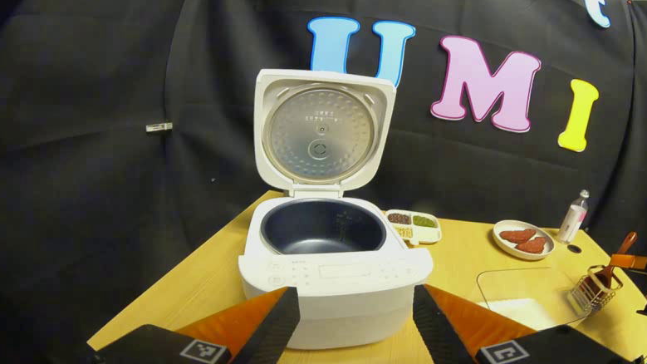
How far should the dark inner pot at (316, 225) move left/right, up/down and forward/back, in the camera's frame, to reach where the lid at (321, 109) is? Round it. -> right: 2 centimetres / up: 24 centimetres / back: 9 centimetres
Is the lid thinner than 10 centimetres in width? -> nope
